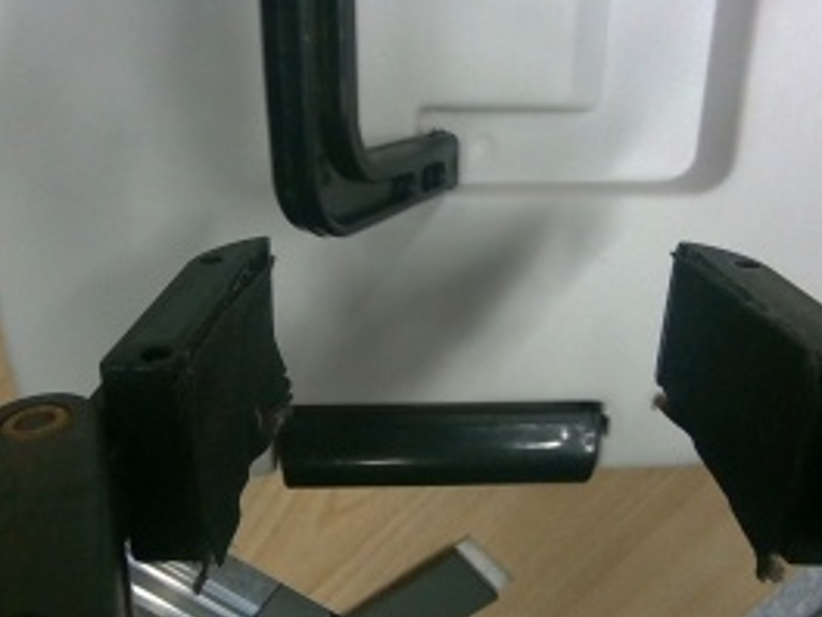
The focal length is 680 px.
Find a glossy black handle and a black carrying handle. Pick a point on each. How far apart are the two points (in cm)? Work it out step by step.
Glossy black handle: at (468, 444), depth ≈ 13.9 cm
Black carrying handle: at (347, 182), depth ≈ 9.3 cm
Difference in the image plane ≈ 5.2 cm
Depth difference = 13.9 - 9.3 = 4.6 cm
Total distance = √(difference in the image plane² + depth difference²) = √(5.2² + 4.6²) = 6.9 cm
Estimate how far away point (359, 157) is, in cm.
9.2
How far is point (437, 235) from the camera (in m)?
0.130
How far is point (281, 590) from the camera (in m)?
0.196
